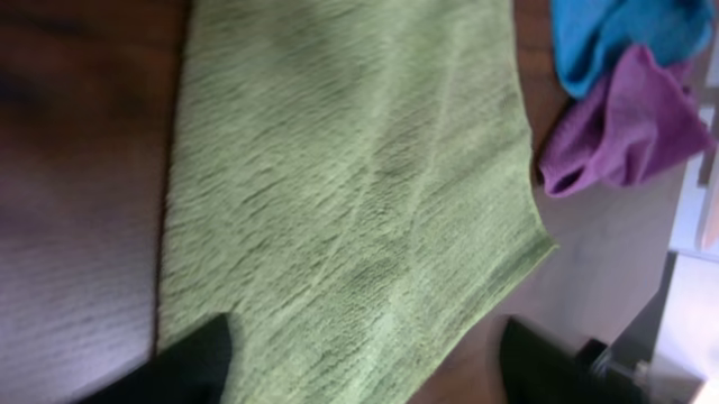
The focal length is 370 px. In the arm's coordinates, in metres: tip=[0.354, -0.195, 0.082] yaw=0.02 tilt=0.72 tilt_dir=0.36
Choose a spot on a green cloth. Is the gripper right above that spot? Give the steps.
Green cloth: pixel (355, 235)
Going straight down, the gripper lands at: (229, 240)
Offset right in the picture ≈ 0.072 m
Offset up in the picture ≈ -0.011 m
Picture right, in the arm's axes = (cos(yaw), sin(yaw)) = (cos(0.02), sin(0.02)) = (1.000, 0.020)
Picture up, in the arm's axes = (-sin(yaw), cos(yaw)) = (-0.020, 1.000)
Move = offset right × picture right + offset up × picture up = 0.072 × (1.000, 0.020) + (-0.011) × (-0.020, 1.000) = (0.072, -0.010) m
Goal = tip + move = (0.354, -0.195) + (0.072, -0.010) = (0.426, -0.205) m
Length of the move = √(0.072² + (-0.010)²) = 0.073 m
Lined up (within 0.02 m)? 0.073 ≥ 0.02, so no
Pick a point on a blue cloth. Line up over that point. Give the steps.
Blue cloth: pixel (598, 26)
Going straight down, the gripper lands at: (229, 240)
Offset right in the picture ≈ 0.328 m
Offset up in the picture ≈ 0.136 m
Picture right, in the arm's axes = (cos(yaw), sin(yaw)) = (cos(0.02), sin(0.02)) = (1.000, 0.020)
Picture up, in the arm's axes = (-sin(yaw), cos(yaw)) = (-0.020, 1.000)
Move = offset right × picture right + offset up × picture up = 0.328 × (1.000, 0.020) + 0.136 × (-0.020, 1.000) = (0.325, 0.143) m
Goal = tip + move = (0.354, -0.195) + (0.325, 0.143) = (0.679, -0.052) m
Length of the move = √(0.325² + 0.143²) = 0.355 m
Lined up already (within 0.02 m)? 0.355 ≥ 0.02, so no
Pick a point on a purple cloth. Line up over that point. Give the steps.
Purple cloth: pixel (630, 130)
Going straight down, the gripper lands at: (229, 240)
Offset right in the picture ≈ 0.352 m
Offset up in the picture ≈ 0.047 m
Picture right, in the arm's axes = (cos(yaw), sin(yaw)) = (cos(0.02), sin(0.02)) = (1.000, 0.020)
Picture up, in the arm's axes = (-sin(yaw), cos(yaw)) = (-0.020, 1.000)
Move = offset right × picture right + offset up × picture up = 0.352 × (1.000, 0.020) + 0.047 × (-0.020, 1.000) = (0.351, 0.054) m
Goal = tip + move = (0.354, -0.195) + (0.351, 0.054) = (0.705, -0.141) m
Length of the move = √(0.351² + 0.054²) = 0.355 m
Lined up already (within 0.02 m)? 0.355 ≥ 0.02, so no
